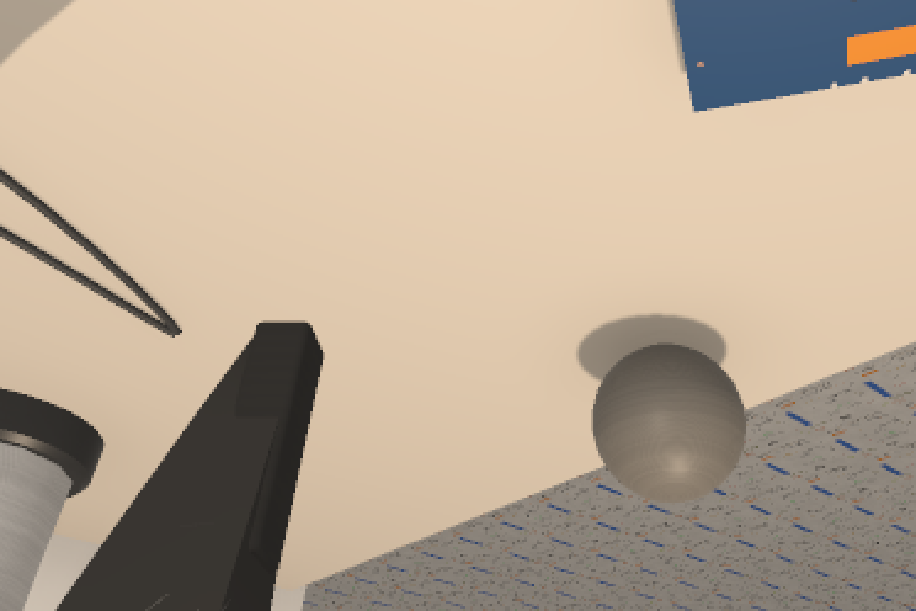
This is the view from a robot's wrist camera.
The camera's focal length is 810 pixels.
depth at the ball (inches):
10.9
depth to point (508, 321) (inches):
12.1
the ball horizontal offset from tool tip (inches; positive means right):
1.1
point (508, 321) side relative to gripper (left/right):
left
